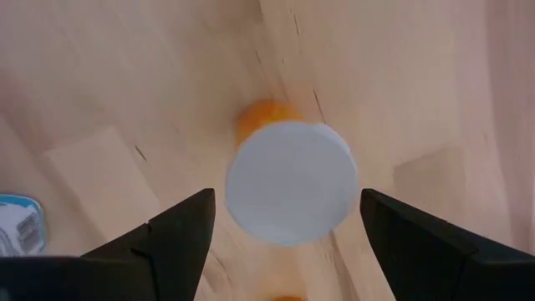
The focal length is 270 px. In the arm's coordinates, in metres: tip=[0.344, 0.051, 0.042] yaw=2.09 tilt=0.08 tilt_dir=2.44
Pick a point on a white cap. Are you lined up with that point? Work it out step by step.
White cap: at (292, 191)
Spot straight below the gripper: (291, 198)
Gap right in the picture ≈ -0.002 m
Gap up in the picture ≈ 0.012 m
Picture right, in the arm's axes = (cos(yaw), sin(yaw)) = (cos(2.09), sin(2.09)) = (-0.496, 0.868)
Picture up, in the arm's axes = (-sin(yaw), cos(yaw)) = (-0.868, -0.496)
Move = gap right · picture right + gap up · picture up = -0.002 · (-0.496, 0.868) + 0.012 · (-0.868, -0.496) = (-0.009, -0.008) m
Target = tip + move = (0.344, 0.051) + (-0.009, -0.008) = (0.335, 0.043) m
Length of the move = √((-0.009)² + (-0.008)²) = 0.012 m
Lined up (within 0.02 m)? 0.012 < 0.02, so yes
